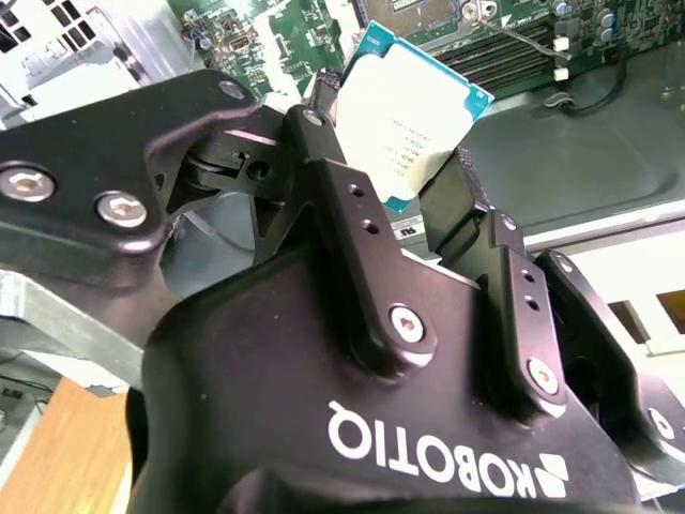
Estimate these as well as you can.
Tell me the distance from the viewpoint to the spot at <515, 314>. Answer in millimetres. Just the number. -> 77
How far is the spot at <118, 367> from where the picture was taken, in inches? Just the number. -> 2.5
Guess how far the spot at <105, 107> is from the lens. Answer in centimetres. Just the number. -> 7.4
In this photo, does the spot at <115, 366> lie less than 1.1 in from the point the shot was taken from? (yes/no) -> no
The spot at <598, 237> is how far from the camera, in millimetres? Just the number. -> 203
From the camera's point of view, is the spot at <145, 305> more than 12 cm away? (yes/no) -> no
